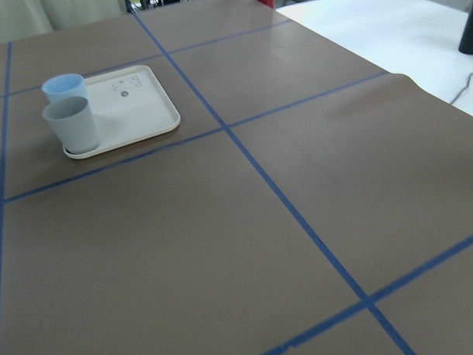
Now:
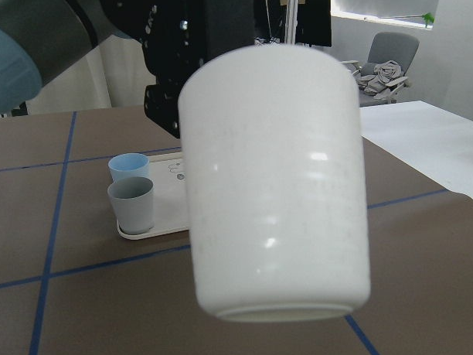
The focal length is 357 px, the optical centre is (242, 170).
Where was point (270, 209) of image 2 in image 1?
moved
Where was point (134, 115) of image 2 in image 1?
[73, 37]
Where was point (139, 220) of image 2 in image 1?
[83, 139]
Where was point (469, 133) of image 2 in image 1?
[424, 14]
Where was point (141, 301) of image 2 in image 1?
[92, 210]
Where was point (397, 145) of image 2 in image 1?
[350, 36]
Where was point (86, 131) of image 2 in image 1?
[24, 60]
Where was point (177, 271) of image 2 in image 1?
[125, 180]
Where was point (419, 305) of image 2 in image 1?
[347, 178]
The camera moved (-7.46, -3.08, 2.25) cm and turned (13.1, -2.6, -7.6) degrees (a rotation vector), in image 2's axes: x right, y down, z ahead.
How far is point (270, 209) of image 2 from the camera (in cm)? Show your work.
In image 1: it moved, so can't triangulate
Estimated depth ≈ 12.5 cm
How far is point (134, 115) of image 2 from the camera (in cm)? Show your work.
In image 1: (73, 37)
Lens distortion: small
Corrected for the turn = (73, 37) rotated by (-13.1, 2.6, 7.6) degrees = (114, 107)
Shift in x = 114 − 134 = -20 px
Pixels from centre = 114 − 242 = -128 px
Depth = (focal length × move right − pixels from centre × move ahead) ÷ shift = (357 × (-7.46) − (-128) × 2.25) ÷ (-20) = (-2663.22 − (-288)) ÷ (-20) = -2375.22 ÷ (-20) = 118.8 cm
